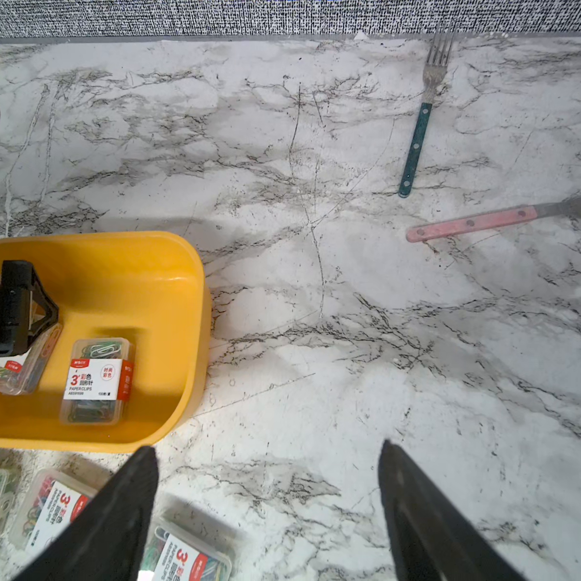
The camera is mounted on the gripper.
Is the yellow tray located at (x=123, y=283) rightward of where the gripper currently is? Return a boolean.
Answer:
False
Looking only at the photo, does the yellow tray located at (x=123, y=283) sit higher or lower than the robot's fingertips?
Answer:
Higher
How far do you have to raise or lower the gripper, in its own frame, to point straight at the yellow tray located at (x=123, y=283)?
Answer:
6.7 centimetres down
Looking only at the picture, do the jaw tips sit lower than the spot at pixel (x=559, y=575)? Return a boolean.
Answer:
False
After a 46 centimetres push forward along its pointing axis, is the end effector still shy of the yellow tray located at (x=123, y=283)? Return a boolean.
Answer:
False
